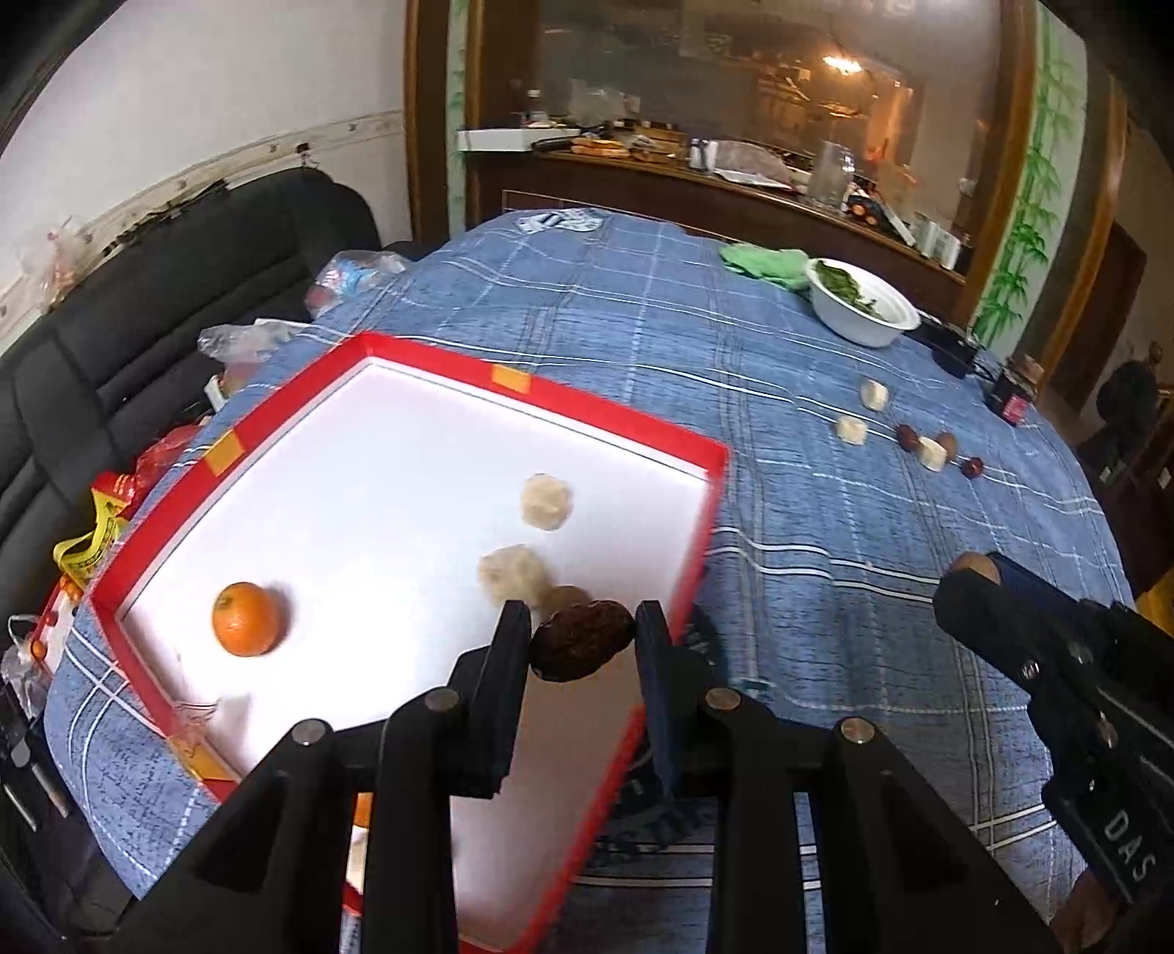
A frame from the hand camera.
- Would a stick that only spans the distance from the camera to the dark wrinkled date be long enough to touch the small brown round fruit near column 907, row 435 from the camera?
1. no 2. yes
- 1. no
- To bring the camera into contact with one of the small brown round fruit near column 907, row 435 or the dark wrinkled date, which needs less travel?
1. the dark wrinkled date 2. the small brown round fruit
- 1. the dark wrinkled date
- From the camera, which is not to the right of the other, the dark wrinkled date or the small brown round fruit near column 907, row 435?
1. the dark wrinkled date 2. the small brown round fruit
- 1. the dark wrinkled date
- If someone behind the camera can't find the dark wrinkled date, should I say check to the left or right of the small brown round fruit near column 907, row 435?
1. right 2. left
- 2. left
